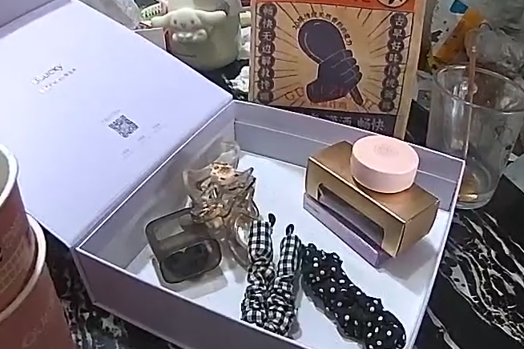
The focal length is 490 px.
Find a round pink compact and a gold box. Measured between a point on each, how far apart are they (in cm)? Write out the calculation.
Round pink compact: at (384, 164), depth ≈ 33.6 cm
Gold box: at (397, 218), depth ≈ 32.8 cm
Offset in the image plane ≈ 3.9 cm
Depth offset = 33.6 - 32.8 = 0.8 cm
Straight-line distance = √(offset in the image plane² + depth offset²) = √(3.9² + 0.8²) = 4.0 cm
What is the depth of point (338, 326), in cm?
32.8
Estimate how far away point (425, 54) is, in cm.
207.7
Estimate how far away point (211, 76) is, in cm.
60.9
